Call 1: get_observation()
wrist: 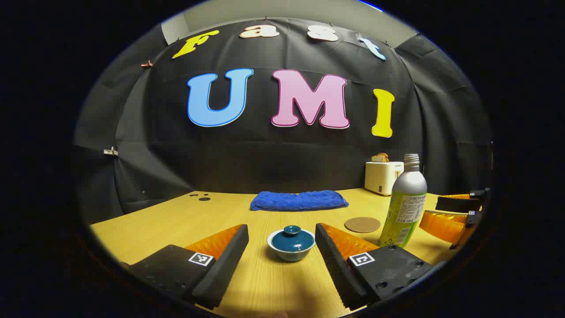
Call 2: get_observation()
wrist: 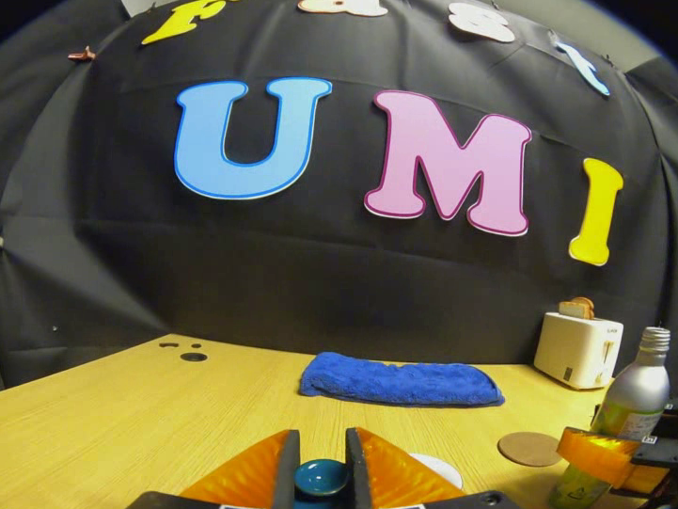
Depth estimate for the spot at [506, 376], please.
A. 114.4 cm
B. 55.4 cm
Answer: B.
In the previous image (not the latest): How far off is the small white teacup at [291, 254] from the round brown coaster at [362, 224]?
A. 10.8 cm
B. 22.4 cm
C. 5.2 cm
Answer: B.
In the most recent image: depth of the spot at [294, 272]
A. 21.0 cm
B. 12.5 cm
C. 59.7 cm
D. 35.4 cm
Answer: C.
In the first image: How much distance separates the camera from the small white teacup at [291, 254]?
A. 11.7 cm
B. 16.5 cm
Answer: B.
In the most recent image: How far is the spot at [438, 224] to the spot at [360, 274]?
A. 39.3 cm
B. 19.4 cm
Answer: B.
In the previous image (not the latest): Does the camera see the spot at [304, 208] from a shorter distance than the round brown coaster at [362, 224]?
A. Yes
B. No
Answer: B.
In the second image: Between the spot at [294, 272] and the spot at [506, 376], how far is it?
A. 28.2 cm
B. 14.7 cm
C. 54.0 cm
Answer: C.
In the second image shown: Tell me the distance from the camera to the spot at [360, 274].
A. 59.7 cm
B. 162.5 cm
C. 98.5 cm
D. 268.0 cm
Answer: A.
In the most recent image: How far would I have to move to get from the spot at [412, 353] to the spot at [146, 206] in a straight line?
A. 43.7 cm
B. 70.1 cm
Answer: B.
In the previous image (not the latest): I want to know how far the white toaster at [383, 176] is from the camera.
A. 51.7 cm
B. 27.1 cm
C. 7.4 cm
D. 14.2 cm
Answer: A.
